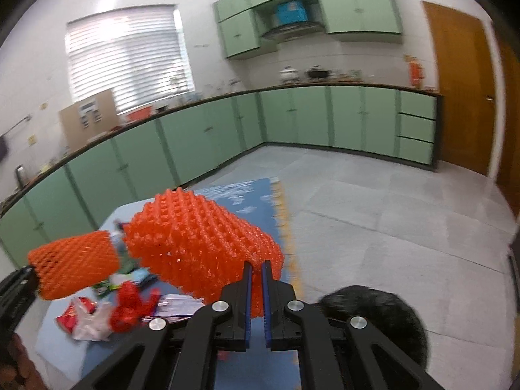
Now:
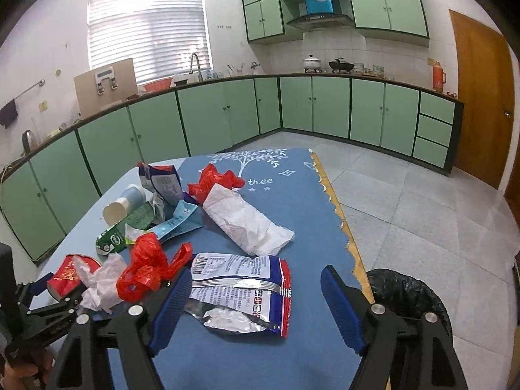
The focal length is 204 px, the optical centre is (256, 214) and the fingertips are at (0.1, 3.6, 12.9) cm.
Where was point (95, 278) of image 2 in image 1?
[92, 316]
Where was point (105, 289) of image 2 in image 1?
[100, 324]
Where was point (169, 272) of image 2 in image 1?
[145, 311]
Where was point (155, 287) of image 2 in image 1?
[135, 324]
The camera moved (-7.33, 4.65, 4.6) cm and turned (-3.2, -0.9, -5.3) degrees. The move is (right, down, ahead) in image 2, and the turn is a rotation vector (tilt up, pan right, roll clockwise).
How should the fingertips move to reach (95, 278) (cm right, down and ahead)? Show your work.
In image 1: (92, 316)
Lens distortion: too large to triangulate
Depth ~ 17.0 cm
Right of the camera ~ -18.4 cm
Down from the camera ~ 7.3 cm
Offset = (right, down, depth) - fingertips = (-18.4, 7.3, 17.0) - (0.1, 3.6, 12.9) = (-18.5, 3.7, 4.1) cm
Between the fingers? no
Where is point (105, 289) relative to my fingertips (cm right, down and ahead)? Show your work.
In image 1: (100, 324)
Lens distortion: too large to triangulate
Depth ~ 16.7 cm
Right of the camera ~ -16.7 cm
Down from the camera ~ 8.3 cm
Offset = (right, down, depth) - fingertips = (-16.7, 8.3, 16.7) - (0.1, 3.6, 12.9) = (-16.8, 4.7, 3.8) cm
Between the fingers? no
